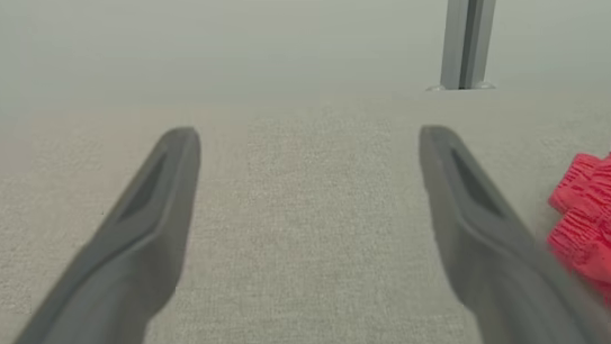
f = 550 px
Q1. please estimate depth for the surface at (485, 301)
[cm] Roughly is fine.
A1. 8 cm.

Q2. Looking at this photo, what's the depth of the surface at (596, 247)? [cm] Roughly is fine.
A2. 25 cm.

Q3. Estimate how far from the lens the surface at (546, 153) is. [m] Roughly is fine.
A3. 0.38 m.

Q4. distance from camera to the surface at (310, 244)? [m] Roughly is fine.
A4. 0.31 m.

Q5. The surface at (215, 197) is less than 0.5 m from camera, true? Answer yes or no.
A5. Yes.

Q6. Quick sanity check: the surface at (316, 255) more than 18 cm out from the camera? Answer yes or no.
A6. Yes.

